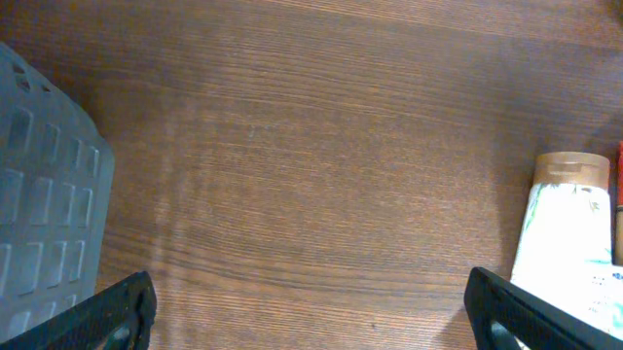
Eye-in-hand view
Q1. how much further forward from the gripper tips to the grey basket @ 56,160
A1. Approx. 11cm.

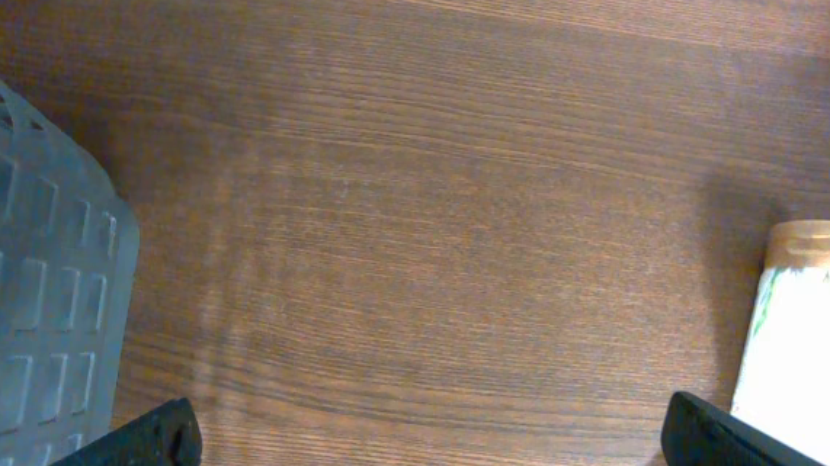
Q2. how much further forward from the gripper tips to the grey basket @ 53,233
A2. Approx. 11cm.

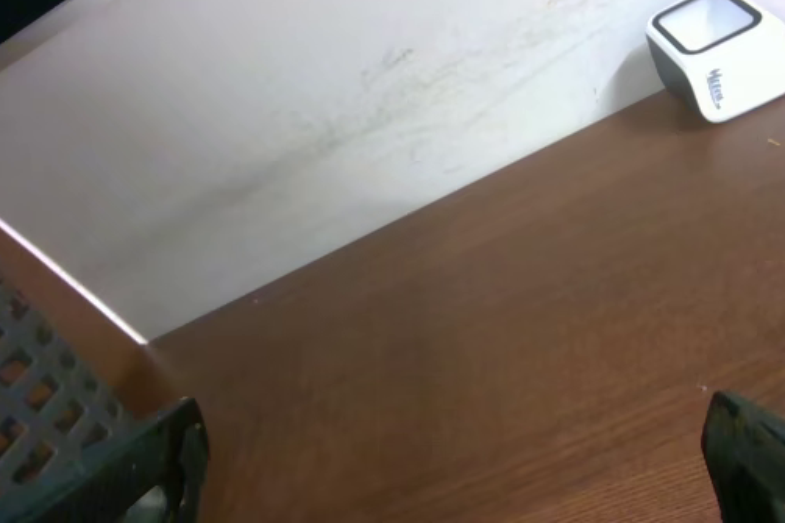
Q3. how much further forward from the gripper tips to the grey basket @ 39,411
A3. Approx. 18cm.

